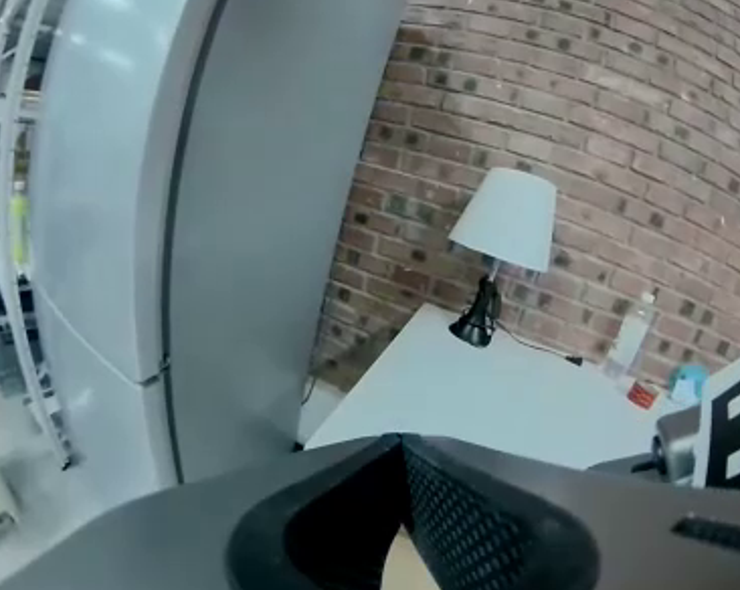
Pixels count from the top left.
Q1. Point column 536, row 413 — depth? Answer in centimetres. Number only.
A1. 43.9

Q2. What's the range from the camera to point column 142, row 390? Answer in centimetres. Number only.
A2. 36.8

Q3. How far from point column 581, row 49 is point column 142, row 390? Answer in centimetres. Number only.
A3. 112.0

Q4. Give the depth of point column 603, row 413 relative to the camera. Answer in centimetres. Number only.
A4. 46.5

